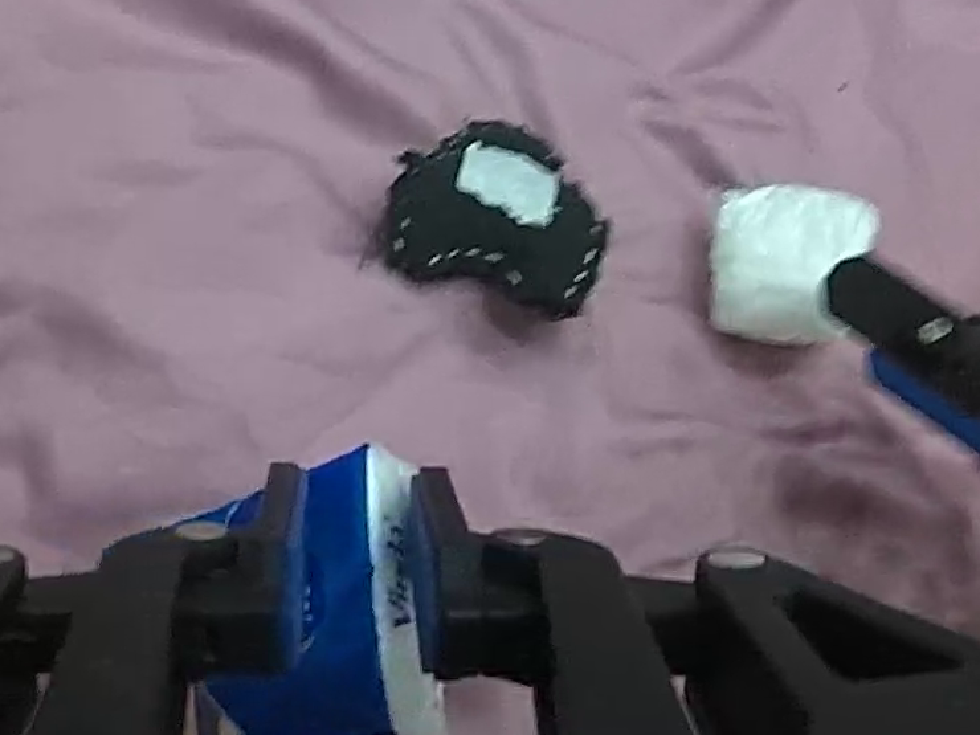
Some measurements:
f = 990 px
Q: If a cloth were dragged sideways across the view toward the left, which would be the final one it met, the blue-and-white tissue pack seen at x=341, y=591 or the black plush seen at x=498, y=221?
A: the blue-and-white tissue pack
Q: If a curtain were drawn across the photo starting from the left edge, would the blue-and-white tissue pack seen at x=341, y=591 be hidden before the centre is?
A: yes
